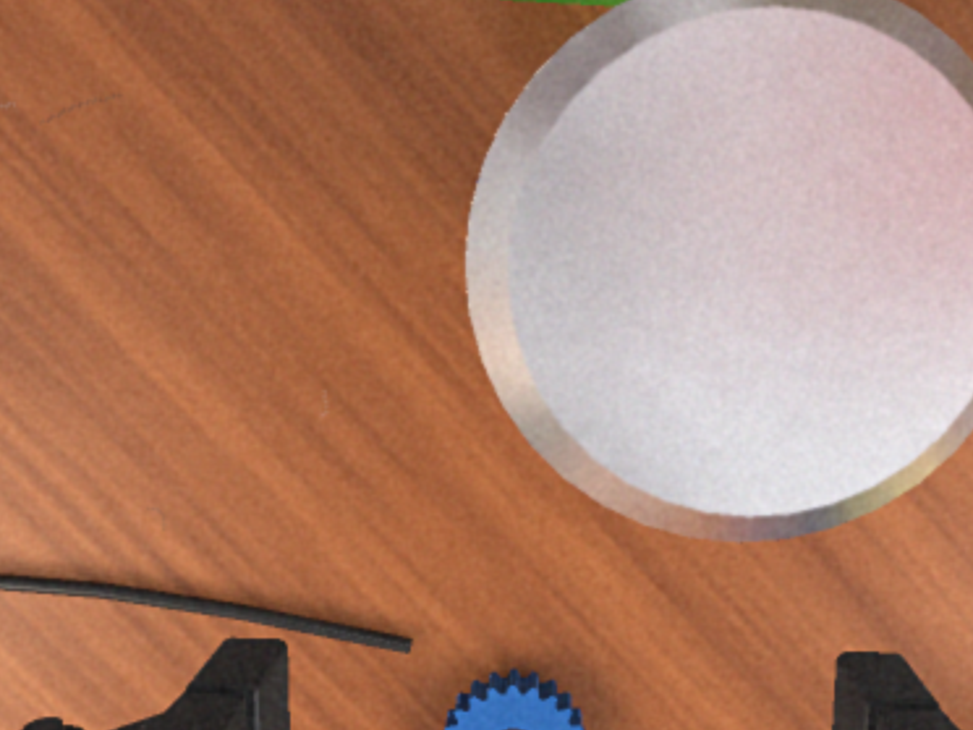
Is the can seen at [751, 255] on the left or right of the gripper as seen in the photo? Right
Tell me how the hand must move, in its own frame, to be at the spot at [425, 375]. 3.1 cm left, 4.2 cm up, 7.6 cm forward
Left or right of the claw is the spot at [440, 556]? Left
